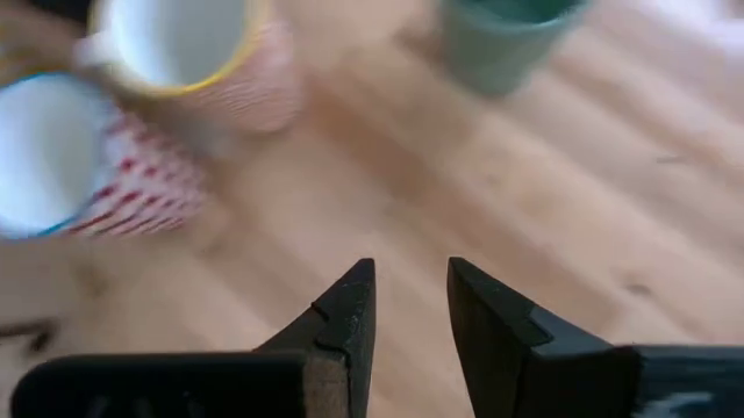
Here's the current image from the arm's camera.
- If I slice the image with a vertical cut through the gripper, which piece, left or right, would not contain the green mug at pixel 502,33?
- left
- Suppose two copies of the green mug at pixel 502,33 slid sideways at the same speed in opposite directions. Which way, right or left, is the one that exits the photo last going?
- left
- If something struck the yellow-rimmed white mug at pixel 200,52 on its right as seen in the photo, would the yellow-rimmed white mug at pixel 200,52 move toward the middle or the edge of the frame?
- the edge
- If the left and right halves of the photo were swapped, would the yellow-rimmed white mug at pixel 200,52 end up in the left half?
- no
